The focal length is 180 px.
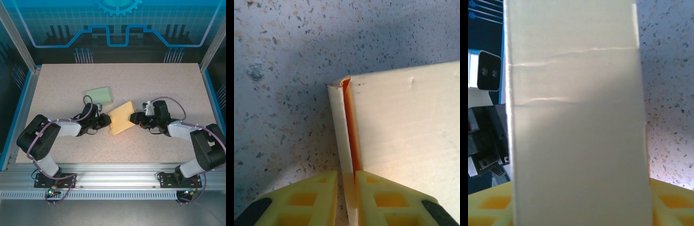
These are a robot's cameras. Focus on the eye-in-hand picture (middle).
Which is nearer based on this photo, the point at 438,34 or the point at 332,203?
the point at 332,203

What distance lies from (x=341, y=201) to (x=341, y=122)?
2.60 inches

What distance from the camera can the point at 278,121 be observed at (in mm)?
96

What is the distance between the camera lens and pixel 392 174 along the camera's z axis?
9.7 cm

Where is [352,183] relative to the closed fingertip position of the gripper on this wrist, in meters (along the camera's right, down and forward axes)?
(0.003, 0.004, 0.006)

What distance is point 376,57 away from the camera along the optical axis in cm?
15.2

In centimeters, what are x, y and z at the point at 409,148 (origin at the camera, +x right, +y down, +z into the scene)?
(3.3, 1.9, 9.8)

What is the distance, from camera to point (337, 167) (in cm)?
12.5

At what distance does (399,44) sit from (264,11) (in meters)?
0.13

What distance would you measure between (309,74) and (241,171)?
62 mm

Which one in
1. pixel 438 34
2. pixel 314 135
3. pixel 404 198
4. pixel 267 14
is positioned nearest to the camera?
pixel 404 198

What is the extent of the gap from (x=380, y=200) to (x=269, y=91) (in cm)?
7.2

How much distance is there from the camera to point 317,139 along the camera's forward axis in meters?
0.11

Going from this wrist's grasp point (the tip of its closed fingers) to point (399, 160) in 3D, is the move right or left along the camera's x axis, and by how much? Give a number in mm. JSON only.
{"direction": "right", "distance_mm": 28}

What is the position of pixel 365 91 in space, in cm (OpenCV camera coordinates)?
(0.9, -1.0, 8.8)

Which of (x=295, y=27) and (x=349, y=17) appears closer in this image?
(x=295, y=27)

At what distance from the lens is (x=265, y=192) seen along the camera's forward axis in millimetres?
92

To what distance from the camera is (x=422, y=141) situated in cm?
10.0

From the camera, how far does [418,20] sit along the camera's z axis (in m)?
0.20

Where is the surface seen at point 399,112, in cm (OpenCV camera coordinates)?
(2.6, 0.0, 9.3)

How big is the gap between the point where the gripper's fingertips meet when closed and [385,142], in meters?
0.03

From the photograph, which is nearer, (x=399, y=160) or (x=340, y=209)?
(x=399, y=160)

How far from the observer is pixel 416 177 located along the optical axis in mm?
102

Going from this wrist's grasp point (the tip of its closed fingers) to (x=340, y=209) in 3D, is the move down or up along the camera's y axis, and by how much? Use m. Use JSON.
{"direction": "down", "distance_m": 0.033}

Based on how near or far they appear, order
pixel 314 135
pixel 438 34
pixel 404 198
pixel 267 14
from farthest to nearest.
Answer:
pixel 438 34 > pixel 314 135 > pixel 267 14 > pixel 404 198
